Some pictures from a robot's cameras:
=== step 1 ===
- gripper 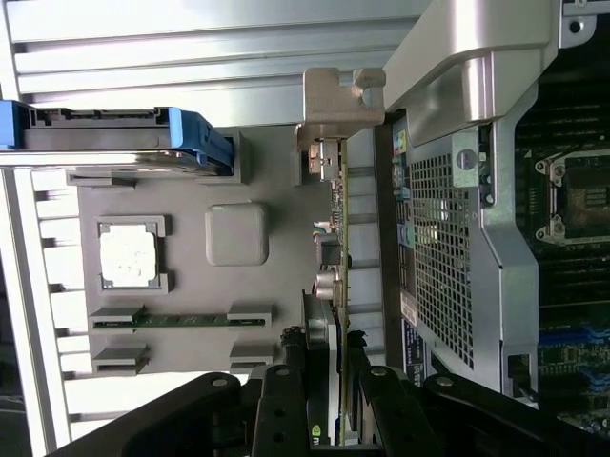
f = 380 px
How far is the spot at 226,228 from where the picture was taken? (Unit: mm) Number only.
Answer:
175
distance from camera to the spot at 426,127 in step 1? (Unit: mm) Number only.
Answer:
233
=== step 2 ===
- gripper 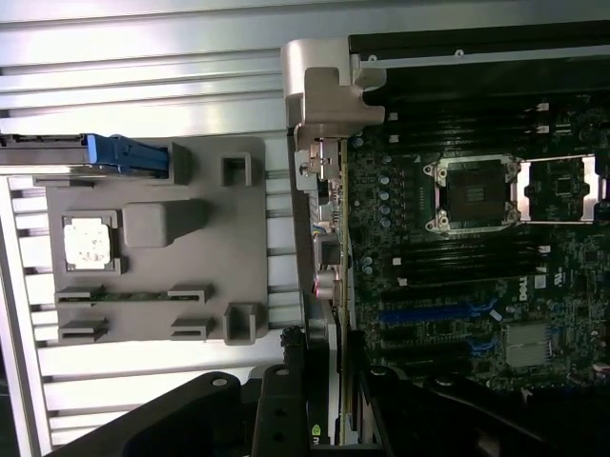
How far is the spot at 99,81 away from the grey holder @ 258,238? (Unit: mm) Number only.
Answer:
221
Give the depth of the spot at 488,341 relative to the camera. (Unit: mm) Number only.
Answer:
388
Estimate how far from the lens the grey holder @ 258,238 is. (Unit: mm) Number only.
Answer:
384
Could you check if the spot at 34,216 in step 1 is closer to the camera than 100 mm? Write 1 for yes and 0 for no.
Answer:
0
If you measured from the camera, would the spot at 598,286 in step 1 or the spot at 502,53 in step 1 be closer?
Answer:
spot at 502,53 in step 1
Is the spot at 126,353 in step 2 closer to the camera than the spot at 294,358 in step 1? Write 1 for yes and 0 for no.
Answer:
0
